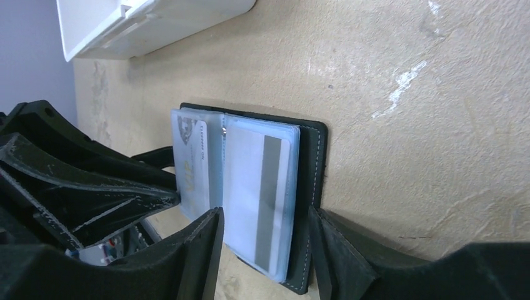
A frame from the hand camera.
What advance is still needed to bring the fingertips level with the card holder at (314, 129)?
2.5 centimeters.

In this wrist-cam shot, is the card holder at (314, 129) on the left or the right side of the fingers?
Right.

